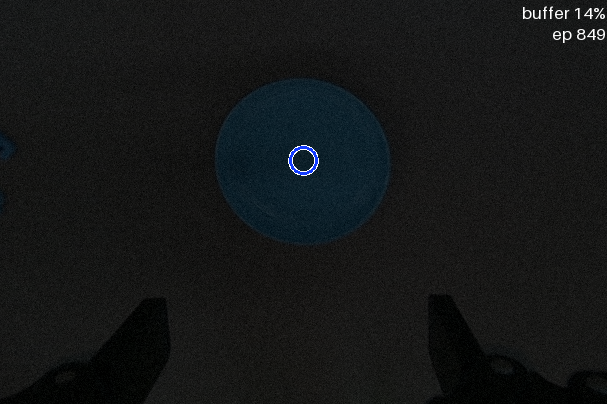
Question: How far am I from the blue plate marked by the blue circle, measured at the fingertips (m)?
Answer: 0.354 m

